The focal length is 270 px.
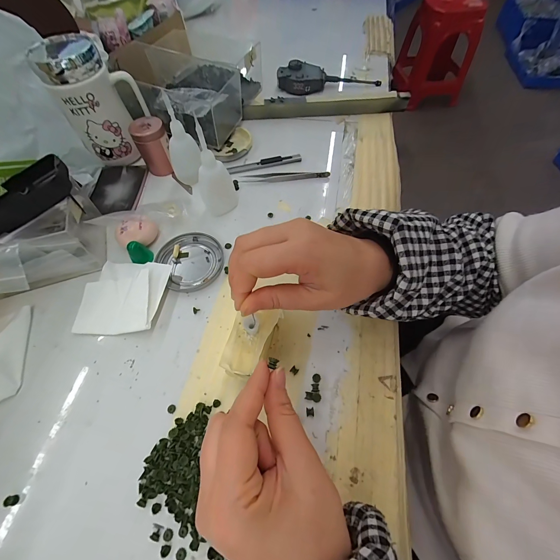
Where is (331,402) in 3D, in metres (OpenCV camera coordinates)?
(0.047, 0.112, 0.248)

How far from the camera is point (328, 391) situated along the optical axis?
0.253 metres

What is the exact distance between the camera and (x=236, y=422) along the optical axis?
14.9cm

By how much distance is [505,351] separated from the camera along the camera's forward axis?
0.214 m

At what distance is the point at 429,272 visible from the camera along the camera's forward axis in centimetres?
23.9

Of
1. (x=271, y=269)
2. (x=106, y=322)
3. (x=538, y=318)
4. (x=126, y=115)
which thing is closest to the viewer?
(x=271, y=269)

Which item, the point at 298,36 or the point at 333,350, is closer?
the point at 333,350

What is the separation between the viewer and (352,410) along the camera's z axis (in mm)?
245

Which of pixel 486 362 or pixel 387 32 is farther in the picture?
pixel 387 32

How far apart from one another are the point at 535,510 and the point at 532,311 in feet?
0.449

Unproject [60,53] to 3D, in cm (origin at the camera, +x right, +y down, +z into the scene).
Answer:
(-25.2, -25.9, 31.3)

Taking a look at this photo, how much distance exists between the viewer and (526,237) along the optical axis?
0.262 m

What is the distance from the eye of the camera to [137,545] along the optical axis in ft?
0.666

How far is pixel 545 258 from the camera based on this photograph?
0.776 feet

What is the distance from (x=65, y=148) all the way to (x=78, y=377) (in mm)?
325

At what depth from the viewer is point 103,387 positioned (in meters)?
0.261

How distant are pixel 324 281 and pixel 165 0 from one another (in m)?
0.629

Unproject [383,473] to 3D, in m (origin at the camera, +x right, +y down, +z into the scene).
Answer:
(0.084, 0.157, 0.222)

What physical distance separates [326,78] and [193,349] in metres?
0.522

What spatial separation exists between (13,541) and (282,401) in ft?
0.790

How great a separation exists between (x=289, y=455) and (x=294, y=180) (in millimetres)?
337

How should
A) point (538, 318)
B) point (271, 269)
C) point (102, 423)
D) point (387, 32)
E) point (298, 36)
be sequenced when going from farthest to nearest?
point (298, 36) > point (387, 32) > point (102, 423) > point (538, 318) > point (271, 269)

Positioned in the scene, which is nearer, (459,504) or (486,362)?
(459,504)
